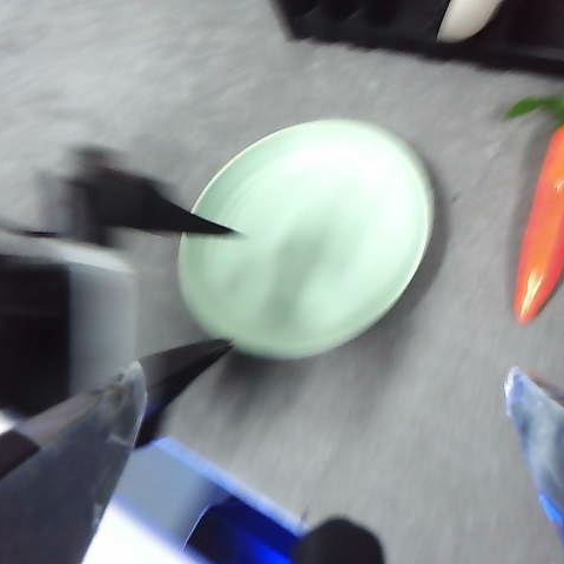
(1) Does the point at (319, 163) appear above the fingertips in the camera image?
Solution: yes
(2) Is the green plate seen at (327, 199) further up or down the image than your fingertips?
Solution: up
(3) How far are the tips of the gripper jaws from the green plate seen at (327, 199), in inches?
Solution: 12.5 inches
